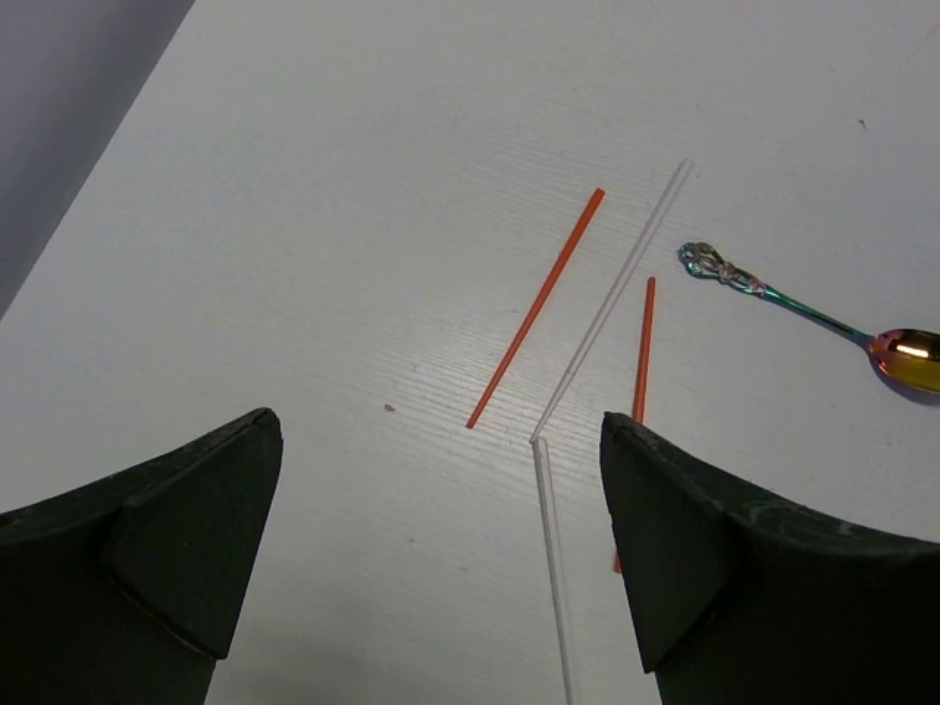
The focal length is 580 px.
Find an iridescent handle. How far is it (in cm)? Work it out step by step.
Pixel: (702, 263)
Edge pixels: (681, 246), (749, 293)
Size in pixels = √((749 − 681)² + (293 − 246)²) = 83 px
Real size ≈ 5.5 cm
Distance = focal length × real size / size in pixels = 580 × 5.5 / 83 = 38.4 cm
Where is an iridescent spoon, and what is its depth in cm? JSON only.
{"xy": [905, 353], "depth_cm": 35.8}
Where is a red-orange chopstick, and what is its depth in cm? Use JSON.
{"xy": [566, 253], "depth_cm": 38.5}
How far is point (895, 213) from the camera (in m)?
0.406
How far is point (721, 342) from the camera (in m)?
0.375
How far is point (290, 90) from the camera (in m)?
0.415
